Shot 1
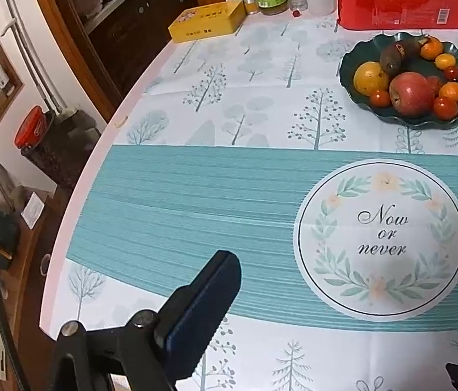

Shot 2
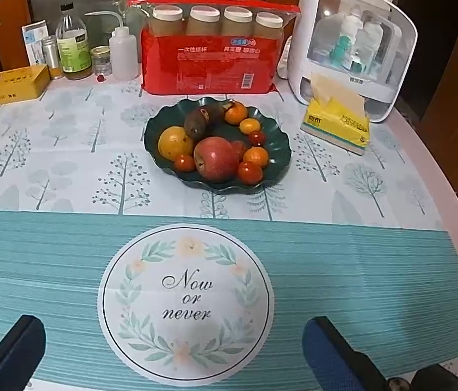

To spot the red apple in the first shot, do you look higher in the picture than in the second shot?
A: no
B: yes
B
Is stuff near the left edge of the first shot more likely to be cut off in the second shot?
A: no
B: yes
B
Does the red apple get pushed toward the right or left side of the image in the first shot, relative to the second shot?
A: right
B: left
A
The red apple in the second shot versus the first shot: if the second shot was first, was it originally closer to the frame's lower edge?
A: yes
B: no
A
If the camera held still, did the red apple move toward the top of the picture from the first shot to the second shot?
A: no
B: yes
A
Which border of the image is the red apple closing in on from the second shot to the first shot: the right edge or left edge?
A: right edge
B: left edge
A
